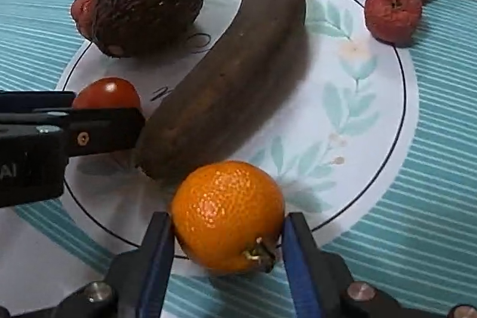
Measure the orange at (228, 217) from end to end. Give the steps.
Actual size ≈ 3.7 cm
Opposite edges: (219, 162), (238, 273)
Apparent size = √((238 - 219)² + (273 - 162)²) = 113 px
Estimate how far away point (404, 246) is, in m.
0.124
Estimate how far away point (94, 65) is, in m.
0.213
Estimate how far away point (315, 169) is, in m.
0.150
